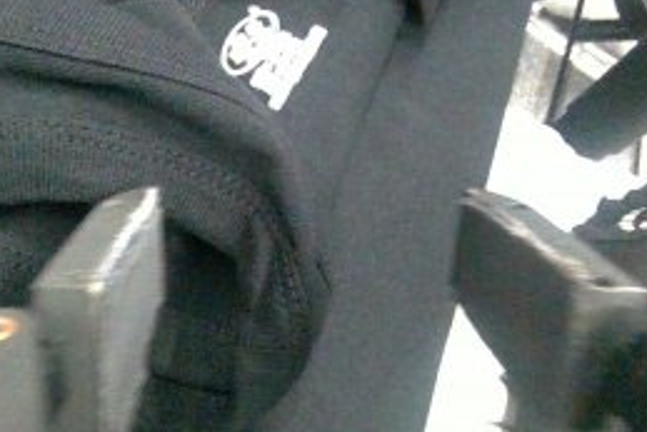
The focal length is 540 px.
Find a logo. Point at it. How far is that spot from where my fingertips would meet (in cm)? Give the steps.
Where the fingertips would meet: at (311, 223), depth ~ 11.2 cm
Logo: at (276, 48), depth ~ 15.2 cm
Forward = object depth - fingertip depth = 15.2 - 11.2 = 4.0 cm
Right of the fingertips ~ -0.6 cm
Down from the fingertips ~ -4.7 cm
Straight-line distance = sqrt(forward**2 + right**2 + down**2) = sqrt(4.0**2 + (-0.6)**2 + (-4.7)**2) = 6.2 cm
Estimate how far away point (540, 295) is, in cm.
7.5
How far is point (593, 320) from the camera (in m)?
0.067
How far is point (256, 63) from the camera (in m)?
0.149
